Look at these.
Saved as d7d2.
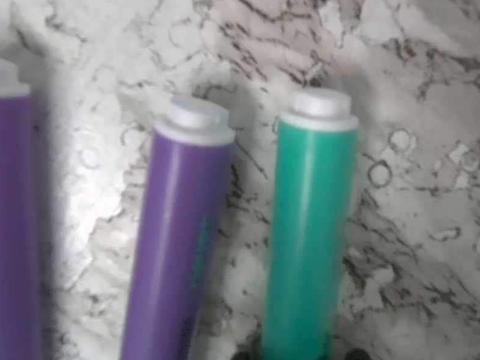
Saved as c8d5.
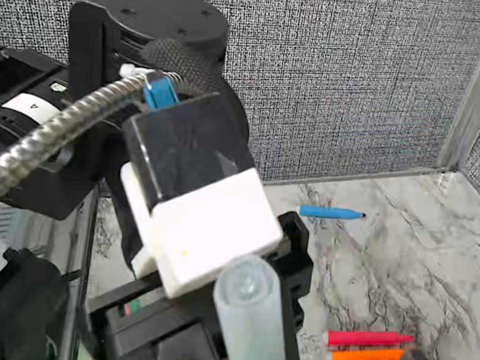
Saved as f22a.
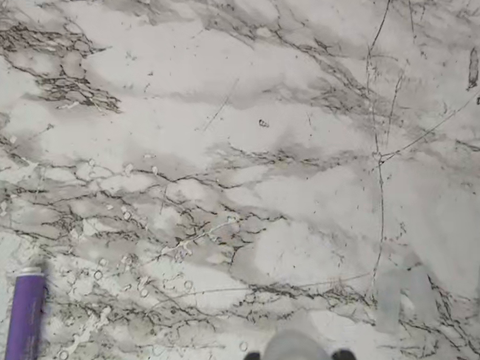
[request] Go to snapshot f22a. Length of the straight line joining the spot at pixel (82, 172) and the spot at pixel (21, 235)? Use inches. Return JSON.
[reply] {"answer_in": 2.1}
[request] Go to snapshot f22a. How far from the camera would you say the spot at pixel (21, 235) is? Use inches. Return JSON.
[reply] {"answer_in": 12.1}
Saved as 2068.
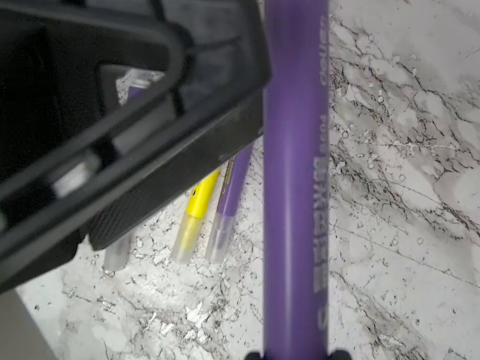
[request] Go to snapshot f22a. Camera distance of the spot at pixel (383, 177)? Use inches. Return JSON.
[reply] {"answer_in": 12.5}
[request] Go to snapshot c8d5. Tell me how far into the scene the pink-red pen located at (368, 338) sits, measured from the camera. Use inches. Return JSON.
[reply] {"answer_in": 20.4}
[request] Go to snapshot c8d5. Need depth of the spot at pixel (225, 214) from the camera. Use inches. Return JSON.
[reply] {"answer_in": 4.1}
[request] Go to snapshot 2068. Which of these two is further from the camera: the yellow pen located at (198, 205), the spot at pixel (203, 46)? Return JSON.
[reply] {"answer": "yellow pen located at (198, 205)"}
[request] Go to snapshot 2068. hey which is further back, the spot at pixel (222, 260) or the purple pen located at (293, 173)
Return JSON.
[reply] {"answer": "spot at pixel (222, 260)"}
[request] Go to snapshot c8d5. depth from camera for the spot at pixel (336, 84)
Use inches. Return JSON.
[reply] {"answer_in": 28.3}
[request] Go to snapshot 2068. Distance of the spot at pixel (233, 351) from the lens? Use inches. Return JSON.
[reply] {"answer_in": 13.6}
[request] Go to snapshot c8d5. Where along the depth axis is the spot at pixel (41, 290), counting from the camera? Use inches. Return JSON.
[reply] {"answer_in": 16.5}
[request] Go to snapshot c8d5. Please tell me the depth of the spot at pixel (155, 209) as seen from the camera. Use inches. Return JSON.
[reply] {"answer_in": 4.0}
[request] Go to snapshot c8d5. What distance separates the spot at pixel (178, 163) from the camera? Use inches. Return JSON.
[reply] {"answer_in": 4.1}
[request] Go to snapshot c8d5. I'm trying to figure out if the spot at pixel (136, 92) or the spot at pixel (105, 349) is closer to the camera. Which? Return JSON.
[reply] {"answer": "spot at pixel (136, 92)"}
